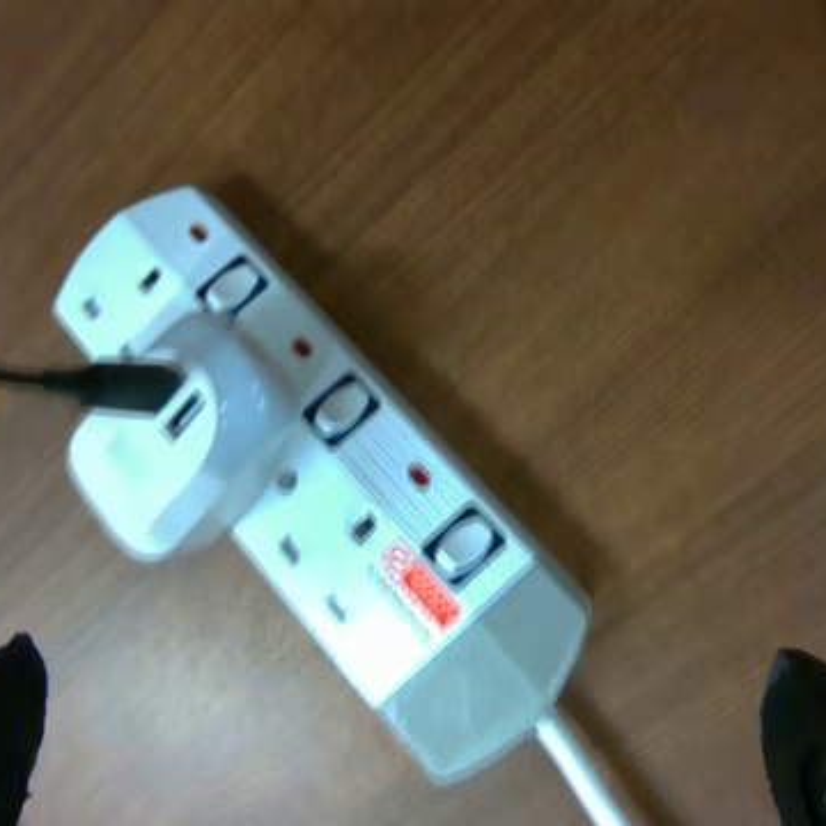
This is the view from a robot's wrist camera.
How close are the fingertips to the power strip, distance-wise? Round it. 5 inches
